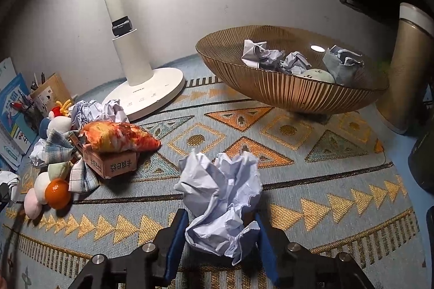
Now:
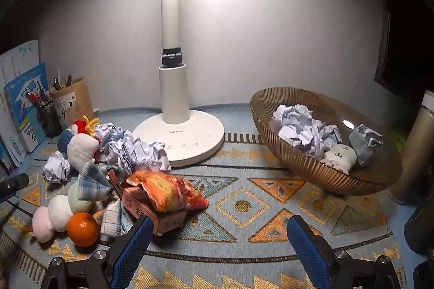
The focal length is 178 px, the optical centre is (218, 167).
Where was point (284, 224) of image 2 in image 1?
[242, 152]
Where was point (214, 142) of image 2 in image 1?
[171, 88]
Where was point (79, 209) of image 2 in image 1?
[55, 177]
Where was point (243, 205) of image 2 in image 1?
[196, 139]
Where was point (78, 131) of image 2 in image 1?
[55, 116]
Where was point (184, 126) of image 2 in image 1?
[146, 84]
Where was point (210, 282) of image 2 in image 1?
[156, 221]
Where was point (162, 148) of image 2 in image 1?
[116, 103]
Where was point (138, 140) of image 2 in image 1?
[94, 102]
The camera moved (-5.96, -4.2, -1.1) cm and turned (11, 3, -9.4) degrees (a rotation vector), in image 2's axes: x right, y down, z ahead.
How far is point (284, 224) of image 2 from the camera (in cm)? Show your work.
In image 1: (242, 152)
Lens distortion: too large to triangulate
Estimated depth ≈ 18.0 cm
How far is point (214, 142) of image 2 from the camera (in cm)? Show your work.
In image 1: (171, 88)
Lens distortion: too large to triangulate
Estimated depth ≈ 26.1 cm
